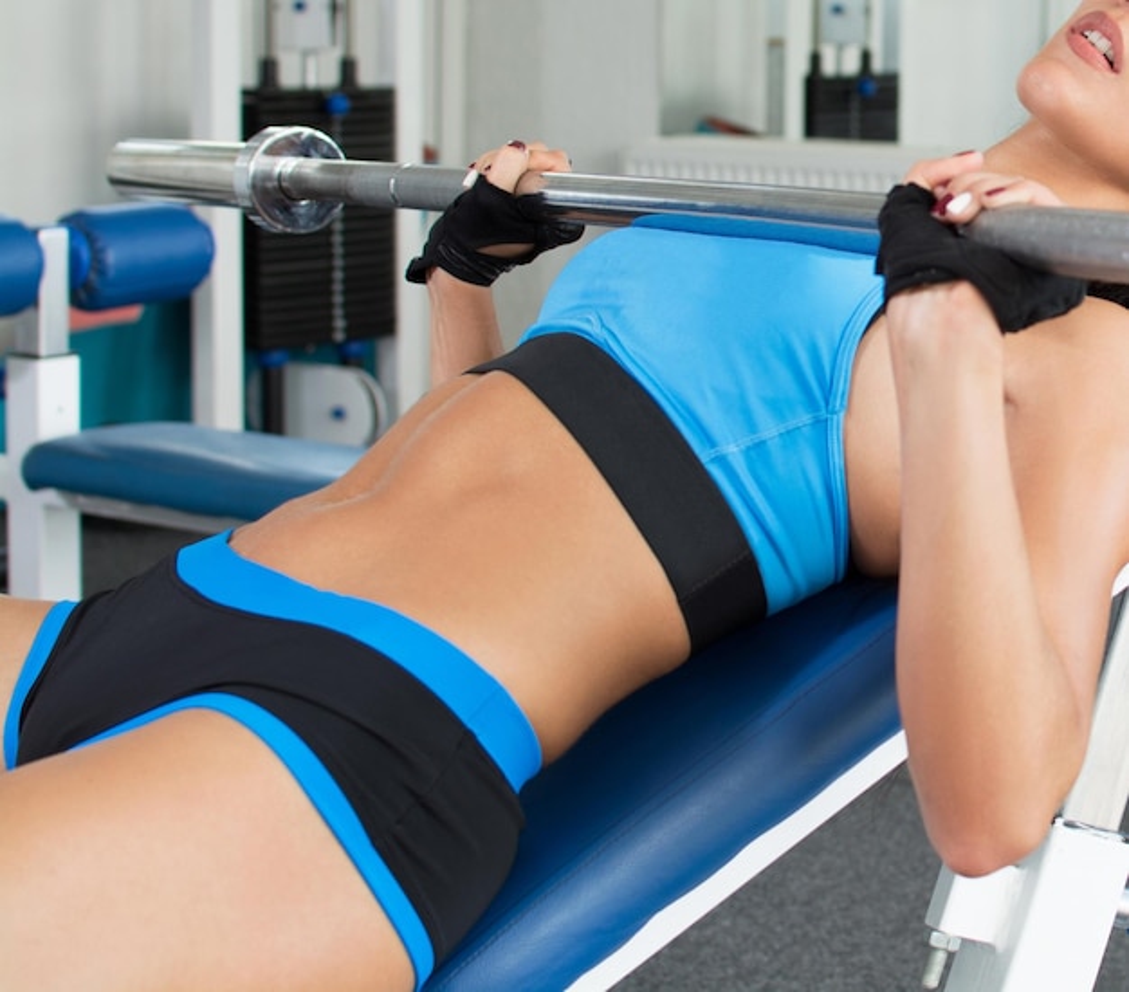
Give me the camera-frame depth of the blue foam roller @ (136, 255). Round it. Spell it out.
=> Eleven feet
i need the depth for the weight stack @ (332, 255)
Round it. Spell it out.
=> Fifteen feet
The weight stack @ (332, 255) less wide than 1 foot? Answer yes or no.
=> Yes
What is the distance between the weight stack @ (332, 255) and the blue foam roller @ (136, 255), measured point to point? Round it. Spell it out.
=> Four feet
